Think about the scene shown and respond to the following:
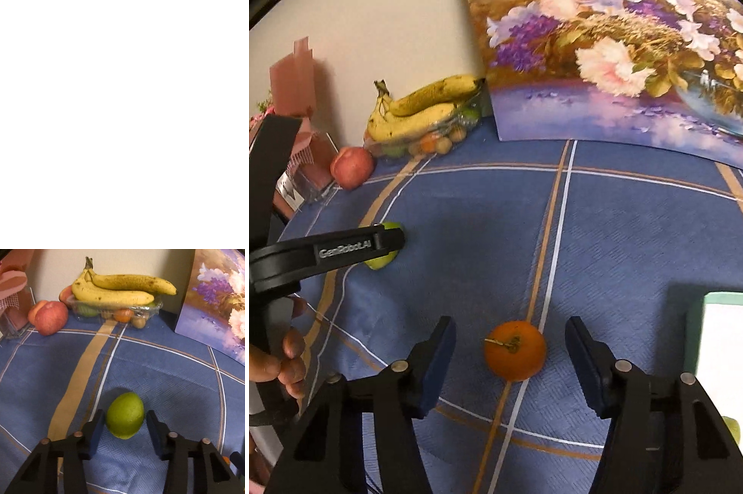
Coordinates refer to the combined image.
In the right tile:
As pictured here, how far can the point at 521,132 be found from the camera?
27.1 cm

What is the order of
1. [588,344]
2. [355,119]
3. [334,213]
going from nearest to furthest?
[588,344], [334,213], [355,119]

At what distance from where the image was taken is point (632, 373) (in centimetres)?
6.2

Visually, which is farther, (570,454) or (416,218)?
(416,218)

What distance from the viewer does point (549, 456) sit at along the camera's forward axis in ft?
0.30

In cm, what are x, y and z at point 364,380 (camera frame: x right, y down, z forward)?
(-5.0, 4.9, 6.6)

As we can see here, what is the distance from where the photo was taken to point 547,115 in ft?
0.80

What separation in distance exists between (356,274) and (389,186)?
0.14 m

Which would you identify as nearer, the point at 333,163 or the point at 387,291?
the point at 387,291

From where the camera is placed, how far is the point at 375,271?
0.21 meters

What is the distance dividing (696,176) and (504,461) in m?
0.30

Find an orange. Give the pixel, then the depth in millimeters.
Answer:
[514, 350], 112 millimeters

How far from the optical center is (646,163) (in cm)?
19.9

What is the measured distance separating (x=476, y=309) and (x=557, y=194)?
0.401 ft

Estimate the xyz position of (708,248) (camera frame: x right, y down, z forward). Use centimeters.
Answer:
(16.7, -0.2, 12.7)

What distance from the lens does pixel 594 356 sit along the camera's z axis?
75 millimetres

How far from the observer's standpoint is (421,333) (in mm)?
160

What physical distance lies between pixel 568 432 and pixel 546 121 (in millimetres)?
302
